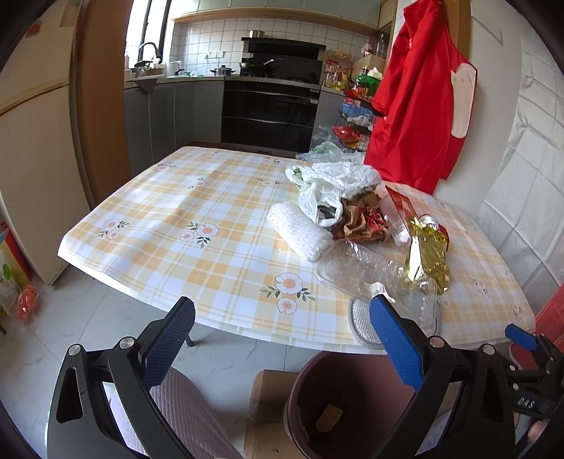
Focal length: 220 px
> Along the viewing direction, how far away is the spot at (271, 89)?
The depth is 167.5 centimetres.
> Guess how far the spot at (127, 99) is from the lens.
It's 88.9 centimetres away.
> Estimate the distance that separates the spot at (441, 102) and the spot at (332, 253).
I get 64.6 centimetres.
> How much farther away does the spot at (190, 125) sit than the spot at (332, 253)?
153.5 centimetres more distance.
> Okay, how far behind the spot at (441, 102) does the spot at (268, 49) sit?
My estimate is 126.5 centimetres.
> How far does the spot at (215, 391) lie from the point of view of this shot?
Close to 53.3 centimetres.
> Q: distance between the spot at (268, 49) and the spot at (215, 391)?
approx 277.8 centimetres
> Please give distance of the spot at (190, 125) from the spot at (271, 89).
roughly 88.8 centimetres
